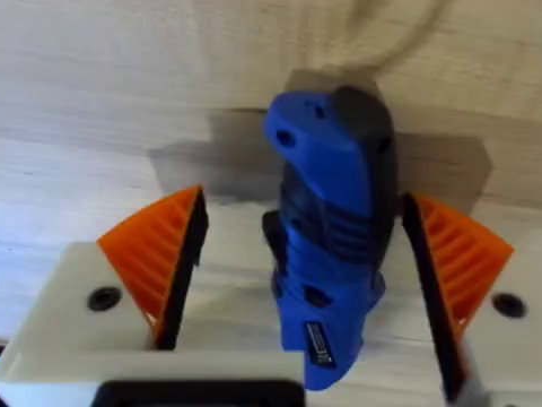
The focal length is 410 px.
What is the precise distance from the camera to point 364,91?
164 millimetres

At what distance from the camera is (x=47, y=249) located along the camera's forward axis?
264 mm

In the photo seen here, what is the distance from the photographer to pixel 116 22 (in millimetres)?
160

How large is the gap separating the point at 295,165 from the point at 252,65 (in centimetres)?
4.6

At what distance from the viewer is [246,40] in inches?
6.20

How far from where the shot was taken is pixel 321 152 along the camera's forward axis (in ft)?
0.565

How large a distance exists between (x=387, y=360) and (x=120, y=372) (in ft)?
0.817

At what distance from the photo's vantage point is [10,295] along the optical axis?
0.308 meters

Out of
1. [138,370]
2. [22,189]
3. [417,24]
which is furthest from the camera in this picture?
[22,189]

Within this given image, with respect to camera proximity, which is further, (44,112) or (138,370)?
(44,112)

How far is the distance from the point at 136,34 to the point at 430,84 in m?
0.116

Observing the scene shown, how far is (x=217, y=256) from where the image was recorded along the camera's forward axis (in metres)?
0.247

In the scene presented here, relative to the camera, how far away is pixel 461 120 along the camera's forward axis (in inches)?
6.55

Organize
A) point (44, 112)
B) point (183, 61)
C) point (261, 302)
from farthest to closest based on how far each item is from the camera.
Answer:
point (261, 302) → point (44, 112) → point (183, 61)

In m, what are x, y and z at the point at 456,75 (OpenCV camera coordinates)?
(0.072, -0.050, 0.154)

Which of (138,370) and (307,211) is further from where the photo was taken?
(307,211)

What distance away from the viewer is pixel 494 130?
0.549 ft

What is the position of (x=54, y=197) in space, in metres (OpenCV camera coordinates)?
(-0.116, -0.003, 0.232)

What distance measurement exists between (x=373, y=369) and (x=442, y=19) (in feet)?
0.860

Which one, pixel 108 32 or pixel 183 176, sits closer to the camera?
pixel 108 32

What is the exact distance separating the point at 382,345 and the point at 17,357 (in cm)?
23.9

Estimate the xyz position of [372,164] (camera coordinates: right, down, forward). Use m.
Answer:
(0.043, -0.017, 0.173)

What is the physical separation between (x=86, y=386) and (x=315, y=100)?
0.132m
